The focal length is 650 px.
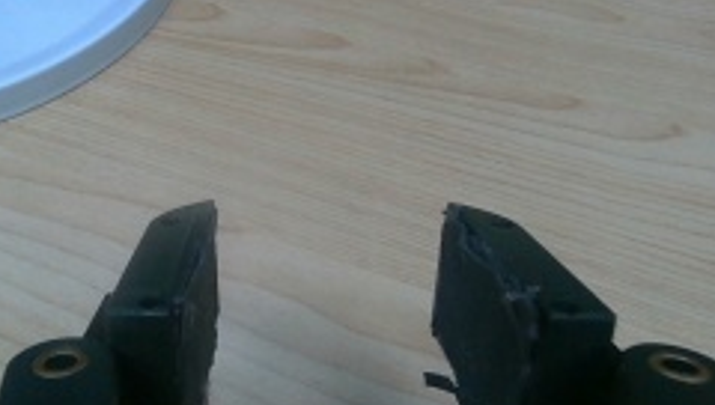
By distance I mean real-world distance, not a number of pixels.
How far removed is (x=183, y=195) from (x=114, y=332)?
122mm

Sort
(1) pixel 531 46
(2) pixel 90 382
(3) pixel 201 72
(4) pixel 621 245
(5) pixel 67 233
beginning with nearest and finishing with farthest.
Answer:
(2) pixel 90 382, (5) pixel 67 233, (4) pixel 621 245, (3) pixel 201 72, (1) pixel 531 46

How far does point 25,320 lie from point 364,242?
0.094 meters

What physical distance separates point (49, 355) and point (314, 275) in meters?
0.112

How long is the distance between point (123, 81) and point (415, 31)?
0.111m

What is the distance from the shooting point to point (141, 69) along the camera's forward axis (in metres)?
0.221

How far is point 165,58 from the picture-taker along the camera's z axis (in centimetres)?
22.7

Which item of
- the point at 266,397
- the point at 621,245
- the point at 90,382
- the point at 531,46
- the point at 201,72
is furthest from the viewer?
the point at 531,46

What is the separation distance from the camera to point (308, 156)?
0.205m

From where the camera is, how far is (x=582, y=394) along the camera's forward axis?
0.077 m

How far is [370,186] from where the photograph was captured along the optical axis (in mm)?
201

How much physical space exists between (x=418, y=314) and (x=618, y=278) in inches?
2.32

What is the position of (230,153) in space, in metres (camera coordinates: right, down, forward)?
(-0.040, -0.016, 0.202)

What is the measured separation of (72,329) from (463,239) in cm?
11.1

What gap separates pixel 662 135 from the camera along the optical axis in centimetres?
23.2

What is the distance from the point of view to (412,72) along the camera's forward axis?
23.7 centimetres

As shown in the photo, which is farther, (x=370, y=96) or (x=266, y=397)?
(x=370, y=96)

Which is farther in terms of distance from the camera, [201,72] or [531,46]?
[531,46]

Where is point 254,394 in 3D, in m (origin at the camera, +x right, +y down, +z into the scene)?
(-0.025, 0.047, 0.154)

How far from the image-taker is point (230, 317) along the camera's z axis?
0.543 feet

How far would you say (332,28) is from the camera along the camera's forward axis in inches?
9.80

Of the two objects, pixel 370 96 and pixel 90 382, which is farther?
pixel 370 96

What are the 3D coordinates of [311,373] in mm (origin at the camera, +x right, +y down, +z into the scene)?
(-12, 42, 159)
